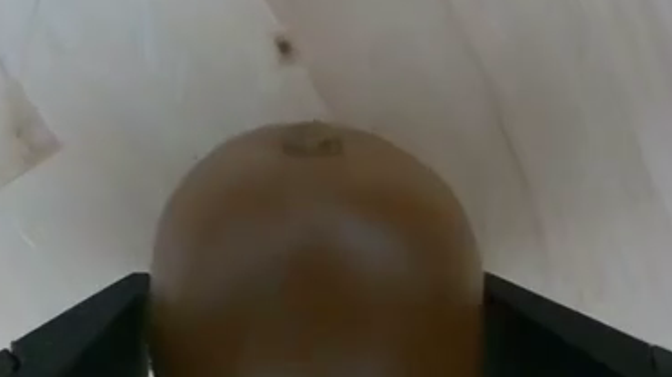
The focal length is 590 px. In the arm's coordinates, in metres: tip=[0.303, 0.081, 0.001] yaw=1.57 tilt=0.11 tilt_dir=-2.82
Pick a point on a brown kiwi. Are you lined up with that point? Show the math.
Brown kiwi: pixel (312, 305)
Where the gripper would land: (314, 304)
Offset right in the image ≈ -0.002 m
Offset up in the image ≈ 0.009 m
Image right, in the arm's axes = (cos(yaw), sin(yaw)) = (cos(1.57), sin(1.57)) = (0.001, 1.000)
Image up, in the arm's axes = (-sin(yaw), cos(yaw)) = (-1.000, 0.001)
Move = offset right × image right + offset up × image up = -0.002 × (0.001, 1.000) + 0.009 × (-1.000, 0.001) = (-0.009, -0.002) m
New position = tip + move = (0.303, 0.081) + (-0.009, -0.002) = (0.294, 0.079) m
Length of the move = √((-0.009)² + (-0.002)²) = 0.009 m
Lined up (within 0.02 m)? 0.009 < 0.02, so yes
